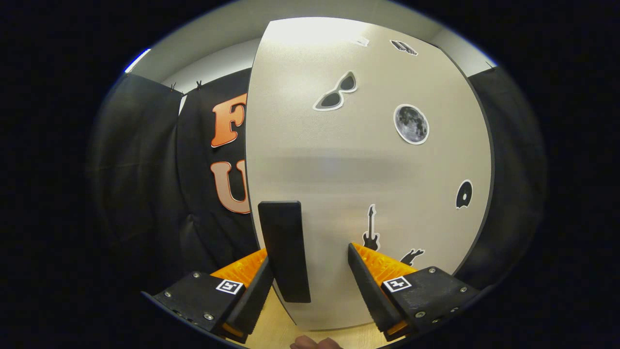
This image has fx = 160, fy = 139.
Find the depth of the surface at (231,94). [metres] Leave out the unit.
Answer: 0.712
Guess how far the surface at (227,231) is from the lens. [metres] Leave out the unit.
Answer: 0.808
Tell me the distance from the viewpoint to the surface at (192,181). [metres] Leave out the unit.
Answer: 0.762
In this picture, how far from the camera is the surface at (237,83), in metres? Leave out the unit.
Answer: 0.705
Calculate the distance from the surface at (192,181) to the surface at (237,83). [metres] Leave out the unit.
Answer: 0.741
